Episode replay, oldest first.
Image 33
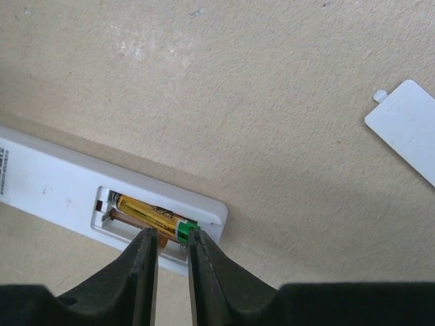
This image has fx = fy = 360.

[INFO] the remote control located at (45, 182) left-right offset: left by 6.4 centimeters
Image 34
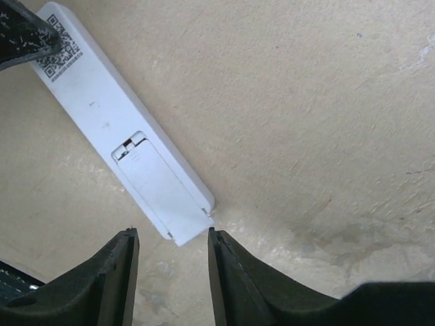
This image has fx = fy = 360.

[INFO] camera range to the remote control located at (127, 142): 20.2 centimeters
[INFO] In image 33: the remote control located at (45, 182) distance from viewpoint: 17.8 centimeters
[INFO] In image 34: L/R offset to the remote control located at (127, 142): left by 2.7 centimeters
